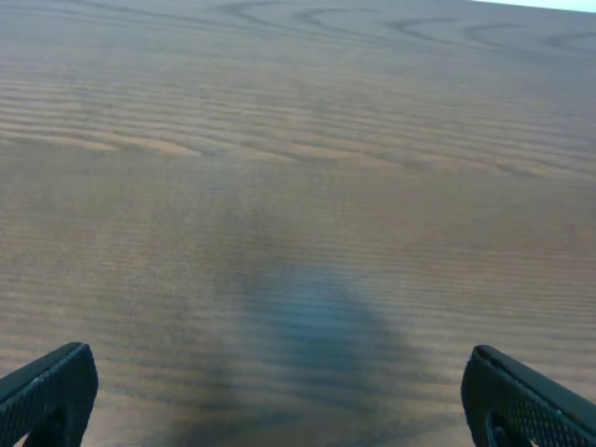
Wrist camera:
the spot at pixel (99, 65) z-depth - 14 inches
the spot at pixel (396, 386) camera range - 8 inches
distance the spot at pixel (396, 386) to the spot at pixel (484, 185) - 7 inches
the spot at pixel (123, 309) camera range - 9 inches
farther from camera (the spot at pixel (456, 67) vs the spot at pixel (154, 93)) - The spot at pixel (456, 67)
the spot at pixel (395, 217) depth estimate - 11 inches
